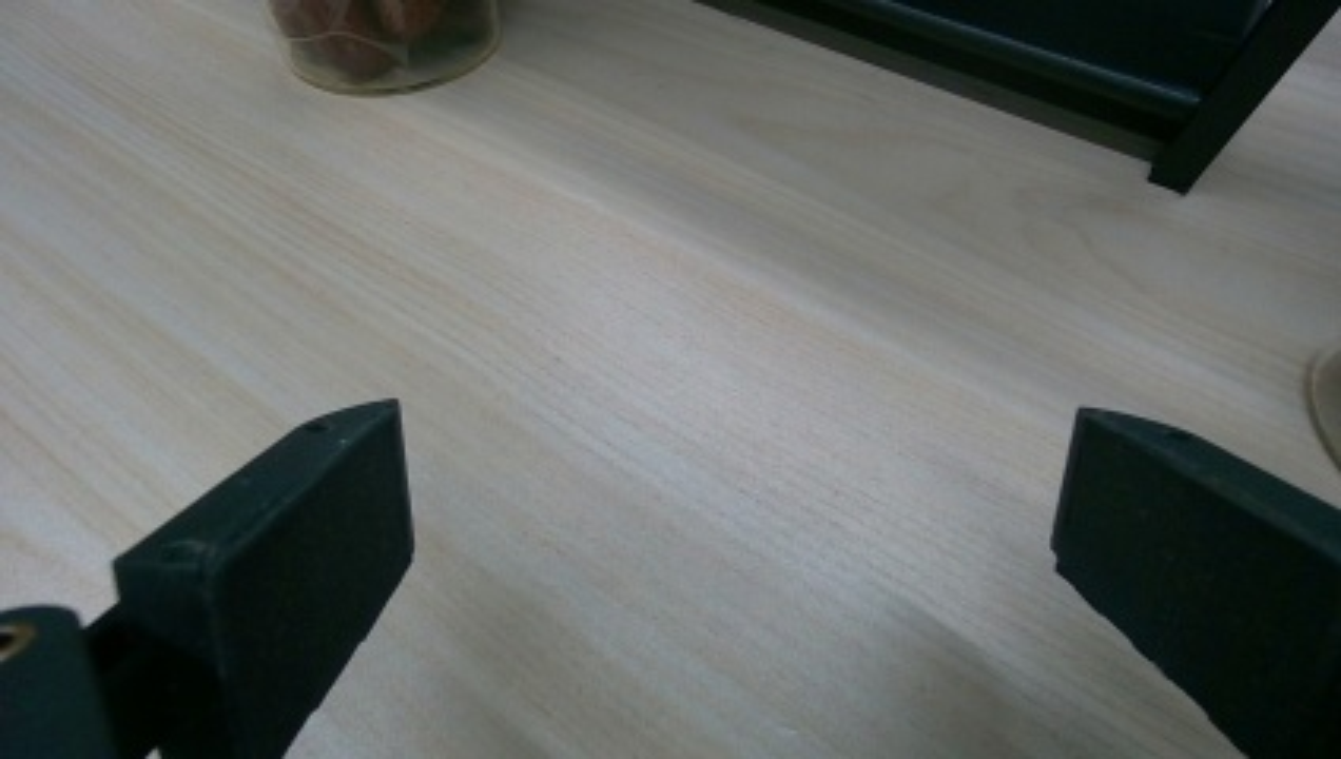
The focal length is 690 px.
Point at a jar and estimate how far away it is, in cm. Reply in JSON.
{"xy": [365, 45], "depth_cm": 18.1}
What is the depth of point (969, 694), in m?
0.104
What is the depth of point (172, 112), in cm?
18.5
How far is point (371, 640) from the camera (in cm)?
10.5
